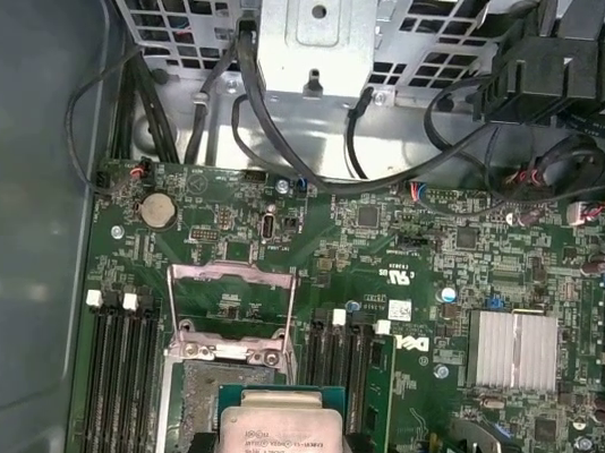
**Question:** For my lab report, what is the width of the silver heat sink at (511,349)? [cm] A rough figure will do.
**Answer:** 5 cm

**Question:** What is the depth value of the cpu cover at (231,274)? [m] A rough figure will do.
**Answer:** 0.26 m

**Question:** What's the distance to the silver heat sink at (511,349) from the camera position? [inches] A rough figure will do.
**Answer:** 10 in

